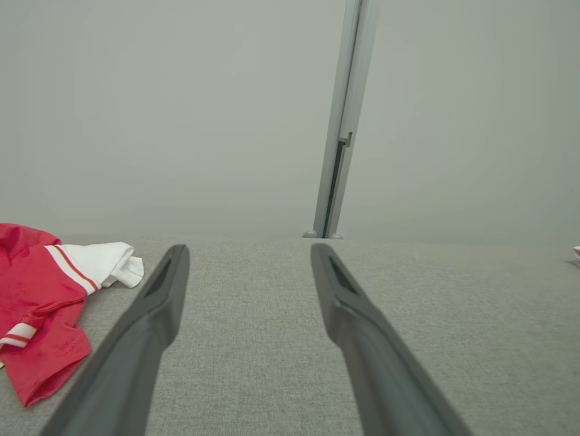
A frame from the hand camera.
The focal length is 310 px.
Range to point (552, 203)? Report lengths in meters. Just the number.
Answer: 0.88
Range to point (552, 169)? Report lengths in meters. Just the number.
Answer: 0.84
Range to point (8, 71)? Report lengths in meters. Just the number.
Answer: 0.60
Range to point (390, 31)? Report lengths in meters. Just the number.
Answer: 0.69
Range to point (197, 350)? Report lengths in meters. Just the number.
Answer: 0.25
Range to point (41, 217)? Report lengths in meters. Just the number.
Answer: 0.74
